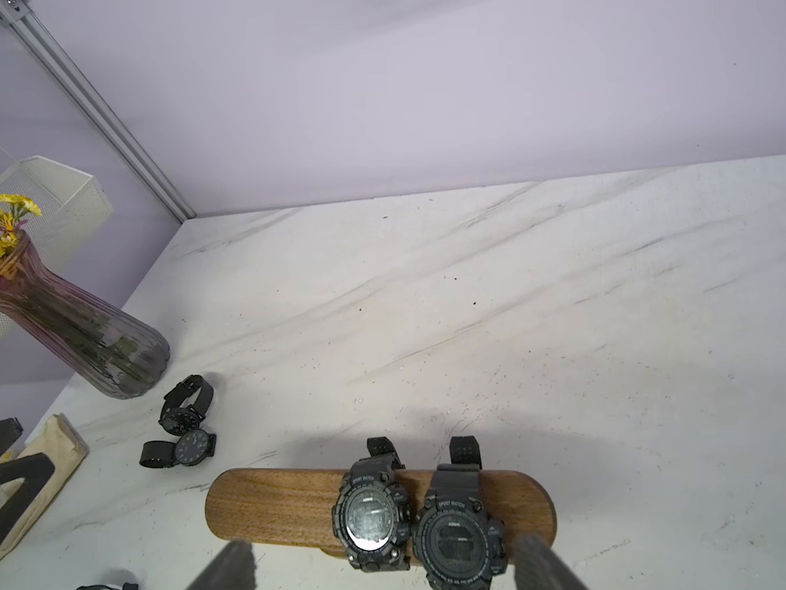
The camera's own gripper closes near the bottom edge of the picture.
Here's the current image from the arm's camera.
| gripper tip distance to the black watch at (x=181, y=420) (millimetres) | 433 |
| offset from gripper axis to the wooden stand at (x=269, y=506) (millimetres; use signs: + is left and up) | (83, -145) |
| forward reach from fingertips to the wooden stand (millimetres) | 141 |
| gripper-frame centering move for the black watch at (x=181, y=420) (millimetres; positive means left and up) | (237, -198) |
